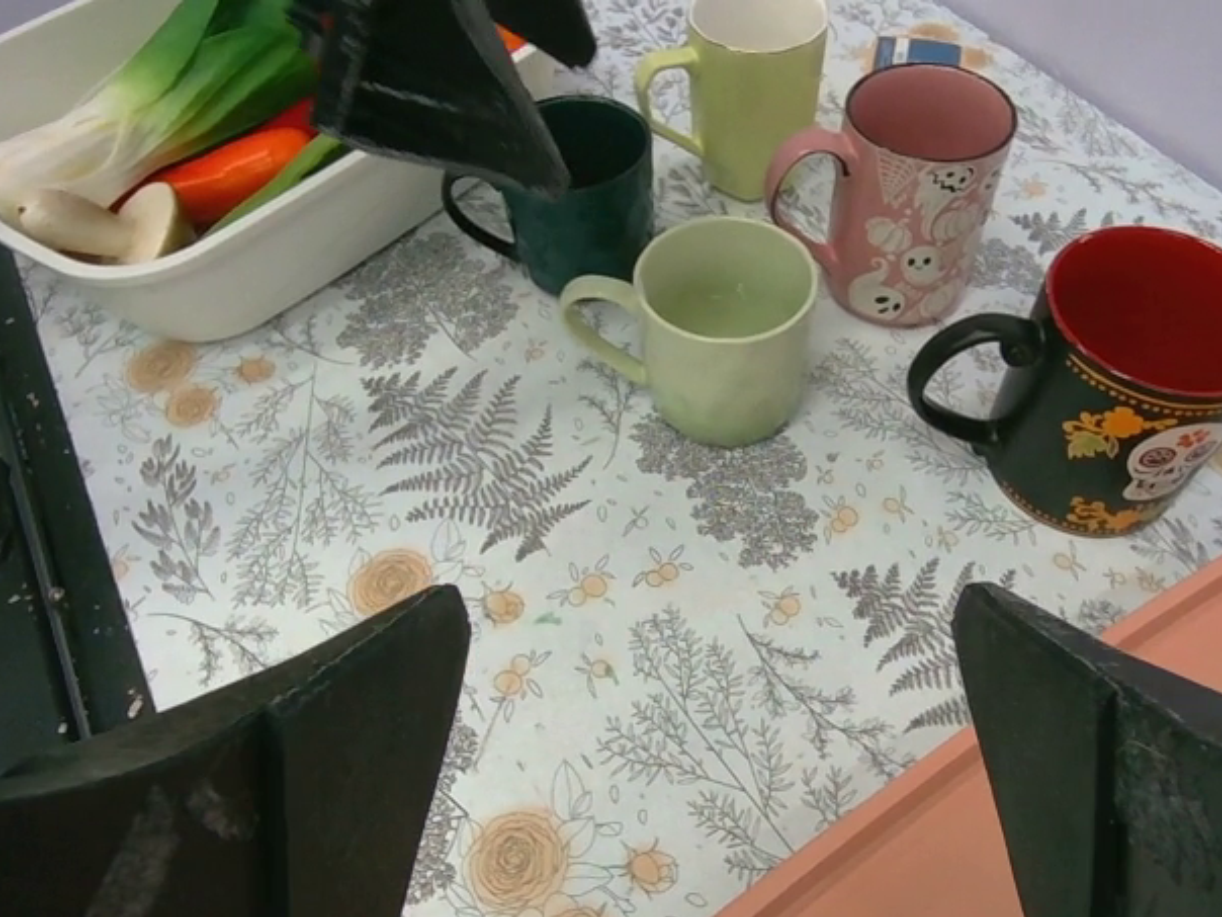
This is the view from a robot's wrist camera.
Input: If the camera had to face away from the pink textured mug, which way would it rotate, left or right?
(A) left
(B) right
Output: (A) left
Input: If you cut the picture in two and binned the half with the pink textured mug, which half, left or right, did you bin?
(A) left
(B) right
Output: (B) right
